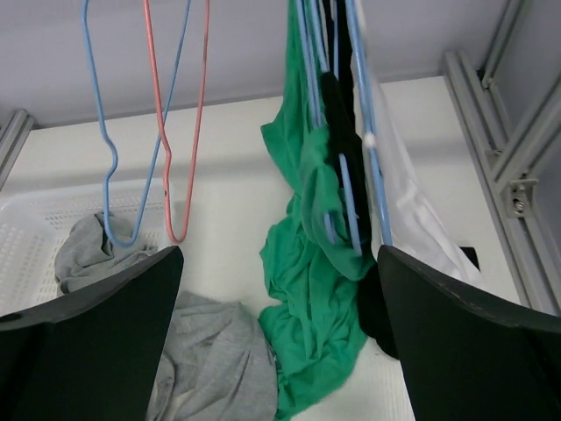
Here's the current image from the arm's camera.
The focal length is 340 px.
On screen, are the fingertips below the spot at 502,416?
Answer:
No.
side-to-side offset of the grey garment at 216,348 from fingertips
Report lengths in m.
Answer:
0.085 m left.
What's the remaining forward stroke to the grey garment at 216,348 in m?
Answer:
0.070 m.
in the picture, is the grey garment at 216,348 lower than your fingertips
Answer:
Yes.
